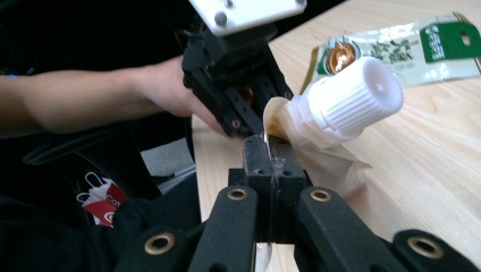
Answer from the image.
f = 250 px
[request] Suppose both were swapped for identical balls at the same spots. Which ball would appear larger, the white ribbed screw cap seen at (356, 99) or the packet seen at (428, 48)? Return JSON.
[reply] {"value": "the white ribbed screw cap"}
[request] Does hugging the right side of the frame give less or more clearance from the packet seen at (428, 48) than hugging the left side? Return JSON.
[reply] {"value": "less"}
